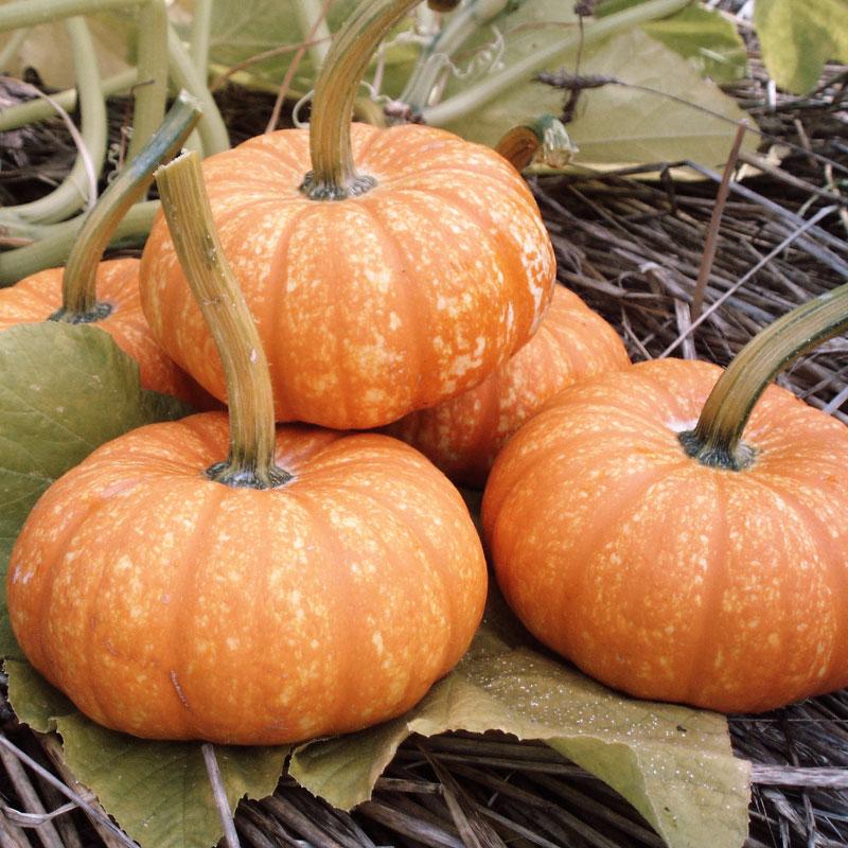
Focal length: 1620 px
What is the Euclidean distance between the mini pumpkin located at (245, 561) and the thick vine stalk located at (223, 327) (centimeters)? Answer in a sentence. It comes to 4.9cm.
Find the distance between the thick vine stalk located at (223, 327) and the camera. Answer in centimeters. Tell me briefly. Estimated at 32.9cm.
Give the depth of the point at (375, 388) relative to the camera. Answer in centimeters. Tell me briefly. Close to 35.4cm.
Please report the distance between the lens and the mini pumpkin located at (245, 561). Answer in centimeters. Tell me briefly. Depth: 31.4cm.
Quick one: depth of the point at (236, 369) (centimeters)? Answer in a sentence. The camera is 33.2cm from the point at (236, 369).
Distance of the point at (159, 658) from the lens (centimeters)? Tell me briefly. About 31.3cm from the camera.
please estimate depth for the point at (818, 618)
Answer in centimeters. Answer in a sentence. It's roughly 34.1cm from the lens.
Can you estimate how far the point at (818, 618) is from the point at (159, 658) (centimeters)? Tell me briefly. approx 13.7cm
